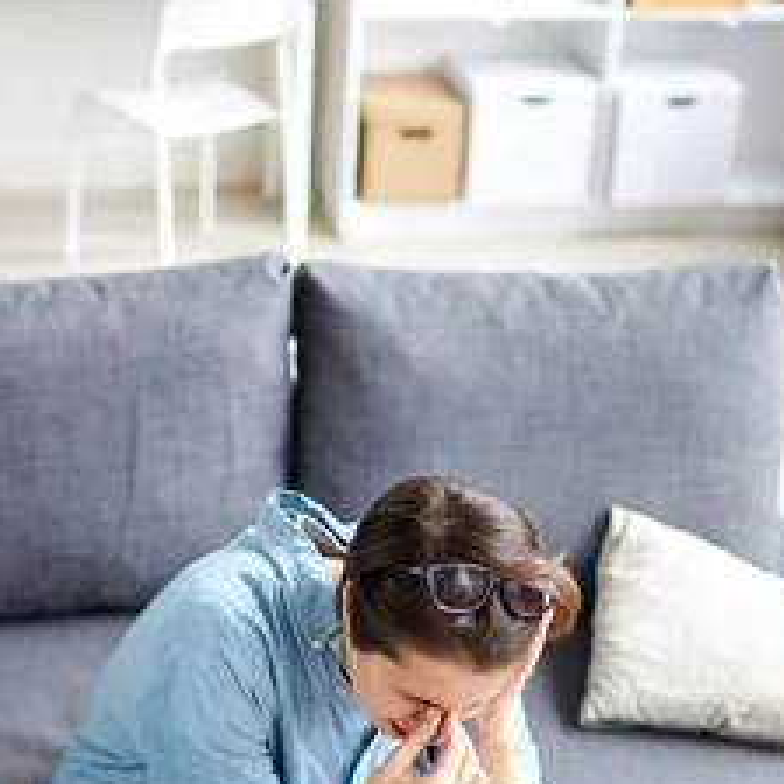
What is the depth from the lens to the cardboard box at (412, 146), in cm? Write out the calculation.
Edge pixels: (411, 73), (411, 205)
True span across the line of sight ≈ 31.4 cm
Span in the image = 205 − 73 = 132 px
Focal length ≈ 2070 px
Depth = focal length × true span / span in the image = 2070 × 31.4 / 132 = 492.4 cm
